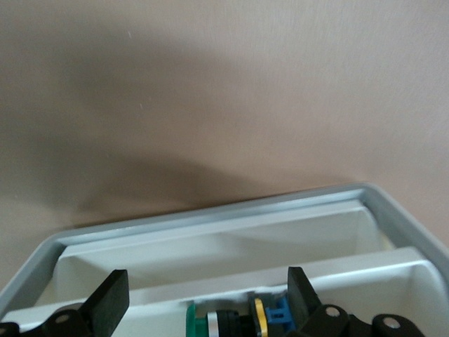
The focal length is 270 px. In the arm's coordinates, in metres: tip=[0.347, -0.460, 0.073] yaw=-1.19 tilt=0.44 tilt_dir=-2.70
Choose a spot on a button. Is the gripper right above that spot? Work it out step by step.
Button: pixel (218, 324)
Spot straight below the gripper: (209, 274)
Offset right in the picture ≈ 0.005 m
Offset up in the picture ≈ -0.003 m
Picture right, in the arm's axes = (cos(yaw), sin(yaw)) = (cos(-1.19), sin(-1.19)) = (0.372, -0.928)
Picture up, in the arm's axes = (-sin(yaw), cos(yaw)) = (0.928, 0.372)
Move = offset right · picture right + offset up · picture up = 0.005 · (0.372, -0.928) + (-0.003) · (0.928, 0.372) = (-0.001, -0.006) m
Goal = tip + move = (0.347, -0.460) + (-0.001, -0.006) = (0.346, -0.466) m
Distance to move = √((-0.001)² + (-0.006)²) = 0.006 m
Lined up (within 0.02 m)? 0.006 < 0.02, so yes
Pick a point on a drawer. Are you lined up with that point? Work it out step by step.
Drawer: pixel (231, 246)
Spot straight below the gripper: (209, 274)
Offset right in the picture ≈ 0.016 m
Offset up in the picture ≈ -0.028 m (measured in the arm's xy plane; from this camera angle, the point appears above the landing spot)
Picture right, in the arm's axes = (cos(yaw), sin(yaw)) = (cos(-1.19), sin(-1.19)) = (0.372, -0.928)
Picture up, in the arm's axes = (-sin(yaw), cos(yaw)) = (0.928, 0.372)
Move = offset right · picture right + offset up · picture up = 0.016 · (0.372, -0.928) + (-0.028) · (0.928, 0.372) = (-0.020, -0.025) m
Goal = tip + move = (0.347, -0.460) + (-0.020, -0.025) = (0.327, -0.485) m
Distance to move = √((-0.020)² + (-0.025)²) = 0.032 m
Lined up (within 0.02 m)? 0.032 ≥ 0.02, so no
